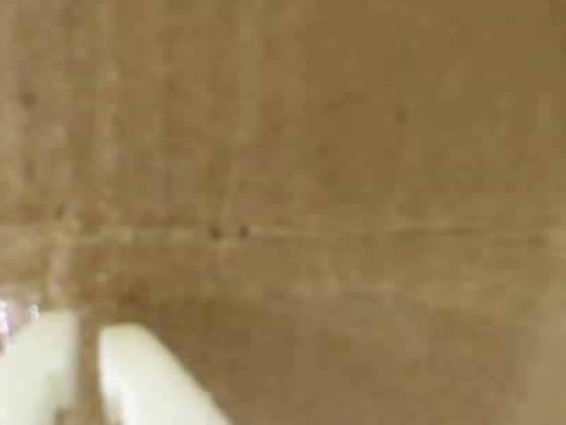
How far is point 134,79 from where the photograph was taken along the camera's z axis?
102 mm

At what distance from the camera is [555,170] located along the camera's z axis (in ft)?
0.355

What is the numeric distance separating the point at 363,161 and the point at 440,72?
0.010m

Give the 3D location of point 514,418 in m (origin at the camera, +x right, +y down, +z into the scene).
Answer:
(0.022, 0.020, 0.116)

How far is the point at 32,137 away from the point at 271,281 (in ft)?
0.083

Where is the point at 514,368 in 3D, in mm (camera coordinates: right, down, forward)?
(22, 15, 114)

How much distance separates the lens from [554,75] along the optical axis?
10.5cm

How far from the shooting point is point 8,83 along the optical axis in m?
0.101

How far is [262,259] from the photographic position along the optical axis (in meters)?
0.108

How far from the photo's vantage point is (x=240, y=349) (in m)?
0.111

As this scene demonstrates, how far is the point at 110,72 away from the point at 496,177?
0.036 metres

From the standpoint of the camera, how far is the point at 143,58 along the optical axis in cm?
10.2

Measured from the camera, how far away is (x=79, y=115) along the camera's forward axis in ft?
0.337

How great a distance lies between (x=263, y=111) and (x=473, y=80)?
0.019 meters

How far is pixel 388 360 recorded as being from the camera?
11.2 centimetres

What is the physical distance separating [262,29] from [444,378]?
0.038 metres

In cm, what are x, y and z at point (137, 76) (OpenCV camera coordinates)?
(-1.3, -1.2, 10.2)
